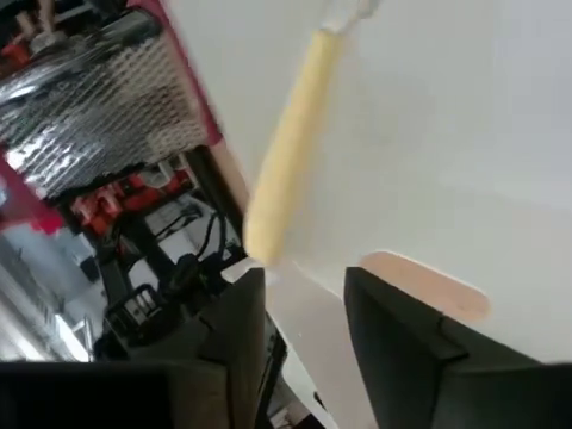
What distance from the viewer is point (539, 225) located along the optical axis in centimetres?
17.4

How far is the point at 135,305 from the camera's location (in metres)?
0.405

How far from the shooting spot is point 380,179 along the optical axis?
0.246 meters

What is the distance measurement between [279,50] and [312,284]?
19.1 centimetres

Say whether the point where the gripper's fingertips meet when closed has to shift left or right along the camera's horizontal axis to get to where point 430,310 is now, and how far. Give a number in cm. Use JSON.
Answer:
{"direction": "right", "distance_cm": 2.4}

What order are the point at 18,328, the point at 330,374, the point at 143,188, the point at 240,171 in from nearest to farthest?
1. the point at 330,374
2. the point at 240,171
3. the point at 143,188
4. the point at 18,328

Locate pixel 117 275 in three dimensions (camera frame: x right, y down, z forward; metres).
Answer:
(-0.271, 0.099, 0.602)

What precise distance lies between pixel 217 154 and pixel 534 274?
1.233ft

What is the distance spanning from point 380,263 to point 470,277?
0.083m

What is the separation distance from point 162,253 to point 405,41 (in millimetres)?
542

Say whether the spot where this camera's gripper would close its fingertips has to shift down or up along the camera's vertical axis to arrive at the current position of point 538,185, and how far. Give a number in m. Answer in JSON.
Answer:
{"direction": "up", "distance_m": 0.031}

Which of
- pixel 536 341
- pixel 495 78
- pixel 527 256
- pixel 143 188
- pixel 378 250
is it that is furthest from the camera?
pixel 143 188

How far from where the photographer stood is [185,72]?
1.120ft

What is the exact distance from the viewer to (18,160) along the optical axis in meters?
0.301

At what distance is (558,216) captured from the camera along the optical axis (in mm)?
164

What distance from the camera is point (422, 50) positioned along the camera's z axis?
0.170m

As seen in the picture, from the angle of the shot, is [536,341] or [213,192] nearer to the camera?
[536,341]

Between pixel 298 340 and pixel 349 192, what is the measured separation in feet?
0.439

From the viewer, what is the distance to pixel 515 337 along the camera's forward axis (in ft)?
0.743

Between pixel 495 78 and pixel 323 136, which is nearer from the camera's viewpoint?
pixel 495 78

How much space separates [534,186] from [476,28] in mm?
68

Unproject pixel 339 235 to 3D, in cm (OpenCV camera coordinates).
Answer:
(4.5, 1.8, 33.6)

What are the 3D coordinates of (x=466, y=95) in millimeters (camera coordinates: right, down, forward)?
(76, -50, 166)

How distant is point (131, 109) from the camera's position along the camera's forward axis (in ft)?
1.108

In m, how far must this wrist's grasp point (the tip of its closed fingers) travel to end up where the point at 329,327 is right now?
0.249

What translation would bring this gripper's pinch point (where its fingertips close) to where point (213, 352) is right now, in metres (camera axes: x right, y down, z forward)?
(-0.016, 0.003, -0.050)

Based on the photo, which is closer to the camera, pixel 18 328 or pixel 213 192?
pixel 213 192
